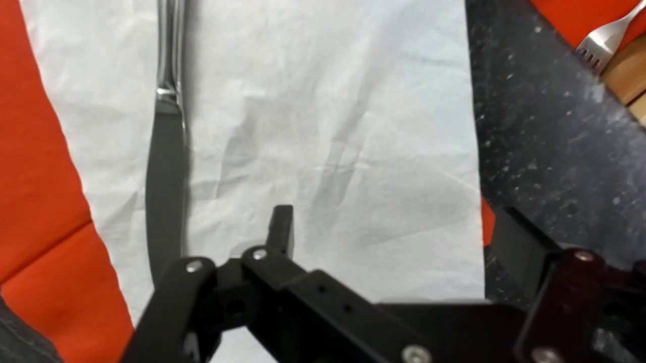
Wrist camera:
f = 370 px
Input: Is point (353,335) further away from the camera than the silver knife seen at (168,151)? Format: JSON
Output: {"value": false}
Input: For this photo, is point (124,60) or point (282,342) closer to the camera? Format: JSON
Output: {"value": "point (282,342)"}
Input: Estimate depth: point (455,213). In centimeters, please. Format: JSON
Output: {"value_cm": 18.5}
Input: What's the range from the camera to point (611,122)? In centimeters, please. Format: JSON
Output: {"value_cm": 16.9}
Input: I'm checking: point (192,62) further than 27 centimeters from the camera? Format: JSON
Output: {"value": false}
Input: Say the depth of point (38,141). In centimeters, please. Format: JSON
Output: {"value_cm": 19.7}
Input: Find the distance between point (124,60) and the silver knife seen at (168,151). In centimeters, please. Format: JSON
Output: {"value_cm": 4.8}
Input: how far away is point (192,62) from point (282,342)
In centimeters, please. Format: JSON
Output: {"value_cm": 13.9}
